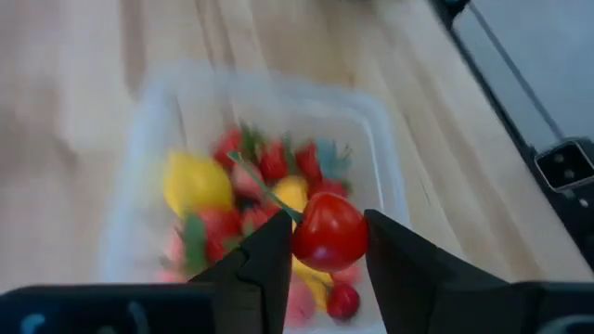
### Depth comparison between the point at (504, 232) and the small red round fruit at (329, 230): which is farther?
The point at (504, 232)

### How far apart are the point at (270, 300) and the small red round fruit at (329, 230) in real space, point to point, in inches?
Around 1.3in

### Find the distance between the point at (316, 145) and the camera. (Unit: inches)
Around 9.7in

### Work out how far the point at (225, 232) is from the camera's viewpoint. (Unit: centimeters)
Around 20.0cm

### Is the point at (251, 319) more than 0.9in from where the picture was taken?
Yes

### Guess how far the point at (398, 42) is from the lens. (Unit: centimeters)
Around 39.7cm

